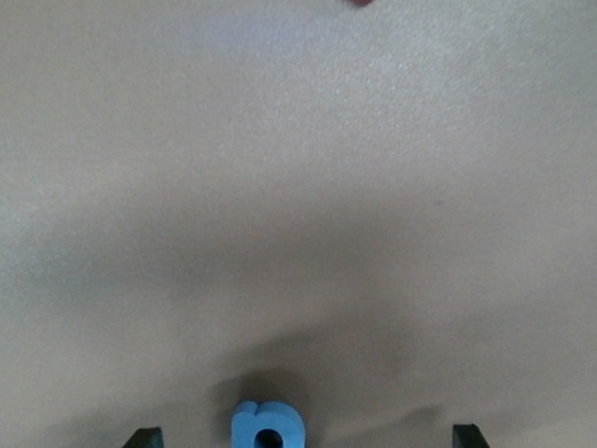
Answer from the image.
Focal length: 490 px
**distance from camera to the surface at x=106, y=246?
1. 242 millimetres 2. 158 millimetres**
2. 158 millimetres

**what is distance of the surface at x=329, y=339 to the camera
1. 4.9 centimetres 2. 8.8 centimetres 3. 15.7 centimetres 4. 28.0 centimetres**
3. 15.7 centimetres

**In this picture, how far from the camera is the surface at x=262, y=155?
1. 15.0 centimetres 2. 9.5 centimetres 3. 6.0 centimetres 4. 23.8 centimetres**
1. 15.0 centimetres

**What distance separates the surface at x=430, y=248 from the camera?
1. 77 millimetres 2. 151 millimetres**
2. 151 millimetres

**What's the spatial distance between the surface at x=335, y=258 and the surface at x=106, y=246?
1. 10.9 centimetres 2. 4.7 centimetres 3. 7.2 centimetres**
3. 7.2 centimetres

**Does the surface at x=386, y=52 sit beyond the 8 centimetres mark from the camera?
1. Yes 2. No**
1. Yes

